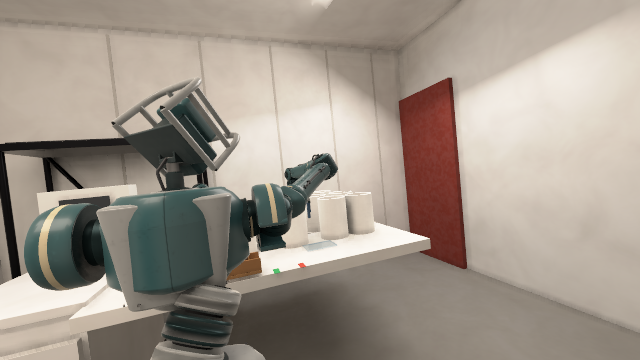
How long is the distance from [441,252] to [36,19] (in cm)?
432.1

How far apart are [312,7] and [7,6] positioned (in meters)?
2.313

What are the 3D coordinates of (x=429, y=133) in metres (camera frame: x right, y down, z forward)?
(1.228, -0.521, 2.810)

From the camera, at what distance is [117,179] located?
2.273 m

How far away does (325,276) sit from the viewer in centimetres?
272.7

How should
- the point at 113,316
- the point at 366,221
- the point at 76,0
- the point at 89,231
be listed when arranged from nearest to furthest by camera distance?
1. the point at 89,231
2. the point at 113,316
3. the point at 366,221
4. the point at 76,0

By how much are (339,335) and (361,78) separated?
2.713 metres

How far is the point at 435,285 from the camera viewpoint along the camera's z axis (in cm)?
229.4

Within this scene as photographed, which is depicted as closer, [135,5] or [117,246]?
[117,246]

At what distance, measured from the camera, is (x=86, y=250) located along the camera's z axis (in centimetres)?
51.7

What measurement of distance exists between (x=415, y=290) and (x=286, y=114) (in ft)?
7.132

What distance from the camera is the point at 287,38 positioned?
2698 mm

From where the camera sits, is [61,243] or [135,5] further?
[135,5]

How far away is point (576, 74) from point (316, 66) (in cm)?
221.4

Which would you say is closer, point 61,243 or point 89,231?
point 61,243

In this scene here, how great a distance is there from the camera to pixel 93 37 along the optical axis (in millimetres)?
2217

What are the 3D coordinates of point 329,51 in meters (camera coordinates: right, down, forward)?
(0.112, -1.510, 2.945)

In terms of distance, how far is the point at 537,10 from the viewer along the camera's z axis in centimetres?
179.3

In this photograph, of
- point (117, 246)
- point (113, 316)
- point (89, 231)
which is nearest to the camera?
point (117, 246)

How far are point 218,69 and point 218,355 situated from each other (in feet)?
8.756

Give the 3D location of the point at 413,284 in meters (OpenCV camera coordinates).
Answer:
(0.878, 0.981, 2.354)

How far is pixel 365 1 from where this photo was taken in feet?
7.287

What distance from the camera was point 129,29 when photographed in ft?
7.500
